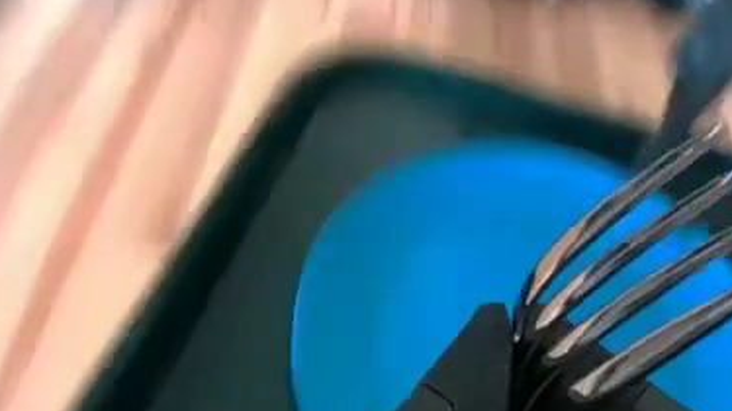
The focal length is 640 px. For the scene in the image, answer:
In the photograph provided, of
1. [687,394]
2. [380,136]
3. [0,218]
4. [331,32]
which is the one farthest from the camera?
[331,32]

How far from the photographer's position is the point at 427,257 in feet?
1.141

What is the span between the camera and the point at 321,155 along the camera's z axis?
0.397 meters

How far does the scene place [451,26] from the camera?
1.603 feet

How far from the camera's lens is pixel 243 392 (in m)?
0.301

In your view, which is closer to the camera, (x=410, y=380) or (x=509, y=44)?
(x=410, y=380)

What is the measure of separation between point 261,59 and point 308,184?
116 millimetres

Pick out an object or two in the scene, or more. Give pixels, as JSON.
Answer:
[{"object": "fork", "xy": [656, 276]}]

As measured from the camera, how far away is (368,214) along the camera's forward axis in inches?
13.86

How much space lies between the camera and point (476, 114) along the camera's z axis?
0.427 metres

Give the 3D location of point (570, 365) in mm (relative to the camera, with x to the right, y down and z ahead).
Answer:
(26, 20, 77)

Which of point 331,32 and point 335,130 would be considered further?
point 331,32

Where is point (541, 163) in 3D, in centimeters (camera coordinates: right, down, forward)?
(10.7, -2.6, 37.7)

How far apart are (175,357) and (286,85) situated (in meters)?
0.177

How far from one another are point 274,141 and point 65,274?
0.129m

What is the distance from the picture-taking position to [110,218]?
36.2 cm

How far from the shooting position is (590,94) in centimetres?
44.9

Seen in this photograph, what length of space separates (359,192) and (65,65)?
20.8 centimetres
